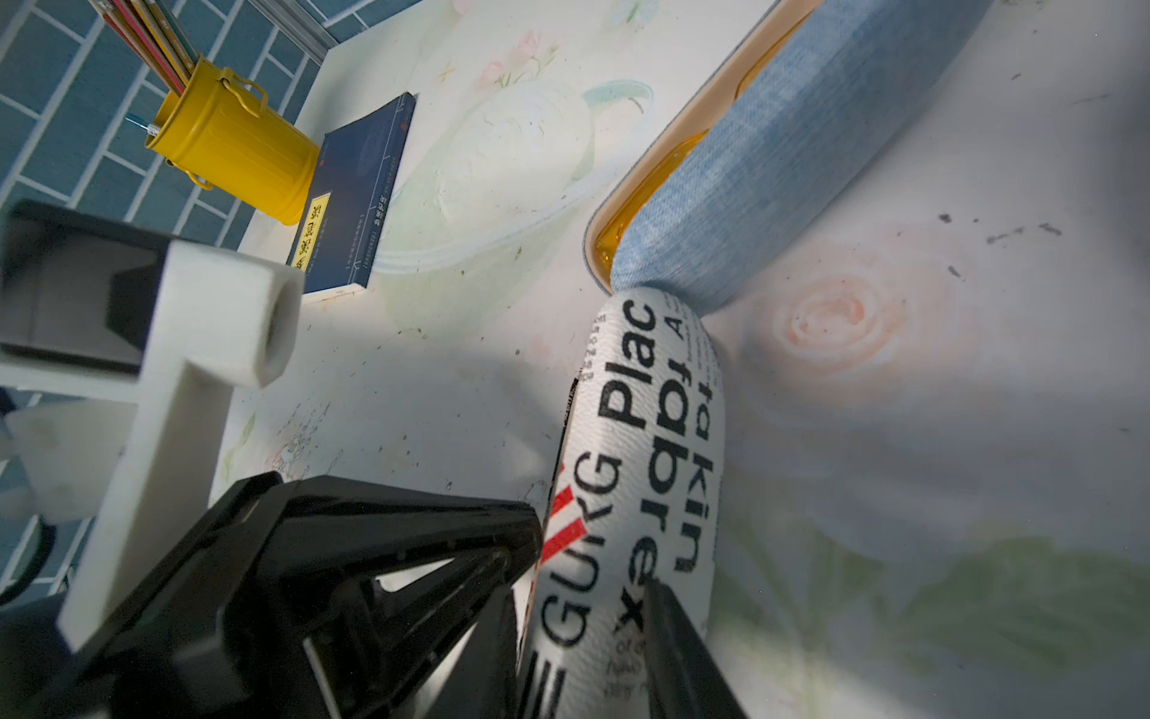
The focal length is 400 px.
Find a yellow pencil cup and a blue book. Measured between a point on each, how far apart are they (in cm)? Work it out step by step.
Yellow pencil cup: pixel (225, 138), depth ≈ 37.0 cm
Blue book: pixel (349, 196), depth ≈ 37.6 cm
Gap across the image ≈ 12.0 cm
Depth gap = 37.6 - 37.0 = 0.6 cm
Straight-line distance = √(gap across the image² + depth gap²) = √(12.0² + 0.6²) = 12.0 cm
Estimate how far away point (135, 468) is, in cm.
9.1
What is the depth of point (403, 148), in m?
0.371
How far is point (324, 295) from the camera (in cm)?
36.1
